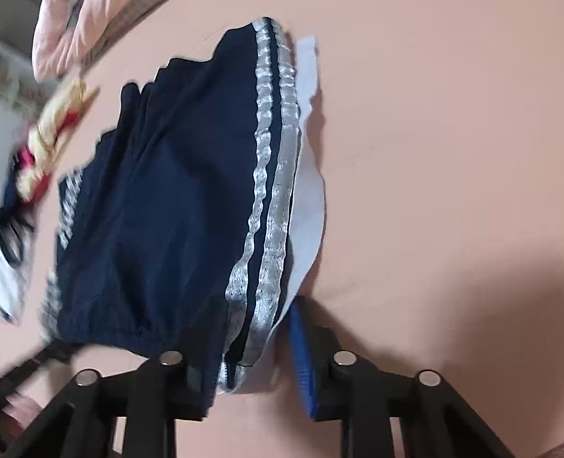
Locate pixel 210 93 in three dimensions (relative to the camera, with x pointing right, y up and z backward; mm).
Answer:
(-53, 105, -196)

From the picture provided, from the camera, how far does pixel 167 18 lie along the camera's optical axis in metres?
0.406

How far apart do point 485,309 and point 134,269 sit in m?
0.208

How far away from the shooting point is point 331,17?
18.9 cm

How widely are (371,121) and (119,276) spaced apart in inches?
7.61

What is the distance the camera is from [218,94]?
0.192 meters

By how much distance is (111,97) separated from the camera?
37.9 cm

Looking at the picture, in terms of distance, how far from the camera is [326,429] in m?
0.105

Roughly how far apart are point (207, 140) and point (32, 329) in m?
0.419

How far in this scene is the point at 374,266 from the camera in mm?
121

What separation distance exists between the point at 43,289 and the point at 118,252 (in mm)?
259

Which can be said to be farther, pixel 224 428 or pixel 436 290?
pixel 224 428

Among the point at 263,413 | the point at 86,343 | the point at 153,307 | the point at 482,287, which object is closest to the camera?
the point at 482,287

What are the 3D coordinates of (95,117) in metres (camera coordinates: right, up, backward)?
(-0.323, 0.198, -0.388)

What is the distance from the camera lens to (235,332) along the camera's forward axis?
12.2 centimetres

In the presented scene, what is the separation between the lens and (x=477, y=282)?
9.7cm

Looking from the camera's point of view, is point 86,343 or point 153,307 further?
point 86,343

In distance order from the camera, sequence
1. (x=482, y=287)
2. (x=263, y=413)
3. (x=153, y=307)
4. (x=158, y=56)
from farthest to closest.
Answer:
1. (x=158, y=56)
2. (x=153, y=307)
3. (x=263, y=413)
4. (x=482, y=287)

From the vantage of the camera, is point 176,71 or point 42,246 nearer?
point 176,71

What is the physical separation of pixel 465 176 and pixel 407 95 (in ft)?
0.193

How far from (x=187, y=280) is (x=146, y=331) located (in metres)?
0.050

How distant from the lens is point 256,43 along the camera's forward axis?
186 mm

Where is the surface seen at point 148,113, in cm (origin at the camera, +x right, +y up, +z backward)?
(-11.9, 10.5, -22.1)
